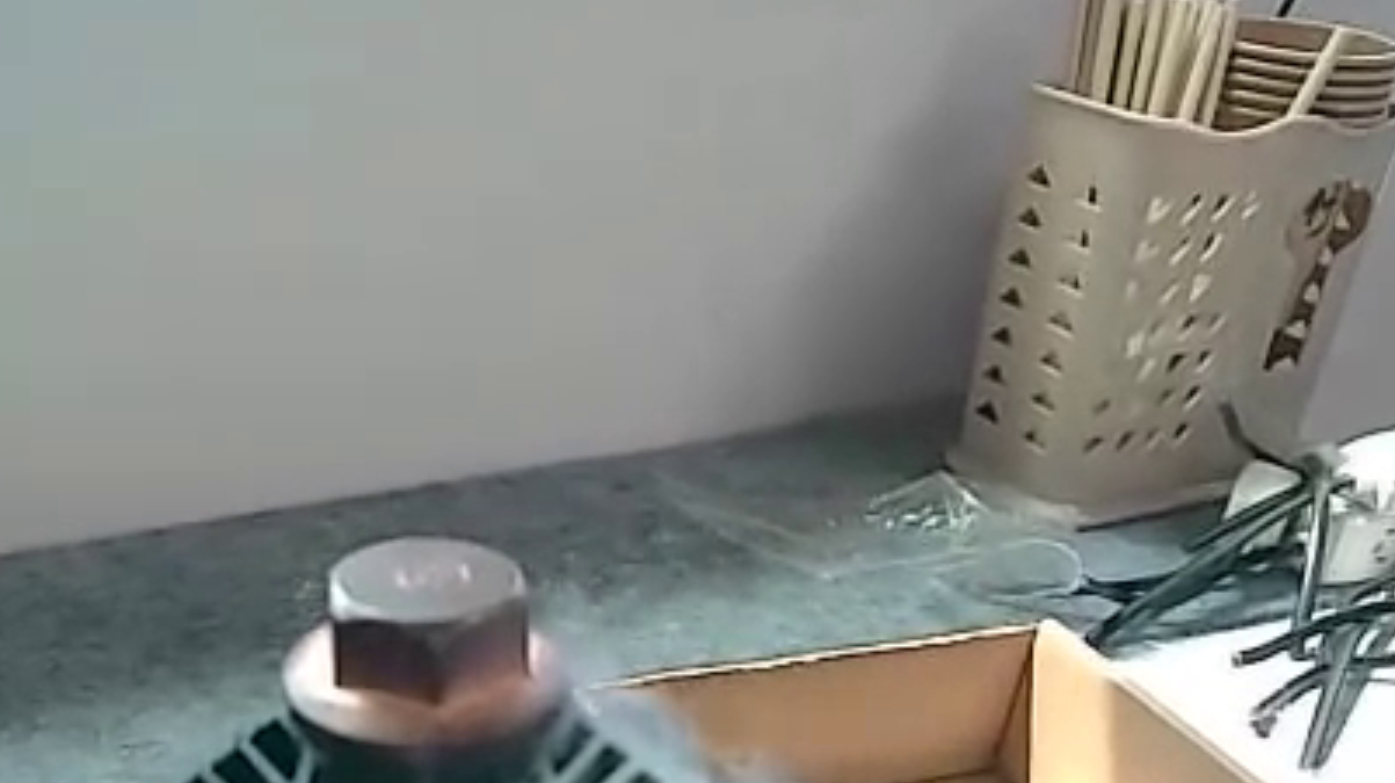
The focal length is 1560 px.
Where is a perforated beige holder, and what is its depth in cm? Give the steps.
Location: (1177, 259)
Edge pixels: (1120, 515), (1214, 133)
Apparent size = √((1214 - 1120)² + (515 - 133)²) = 393 px
Actual size ≈ 15.1 cm
Depth = focal length × actual size / apparent size = 1560 × 15.1 / 393 = 59.9 cm
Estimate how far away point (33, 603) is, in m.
0.491
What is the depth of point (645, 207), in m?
0.592
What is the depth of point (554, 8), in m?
0.538
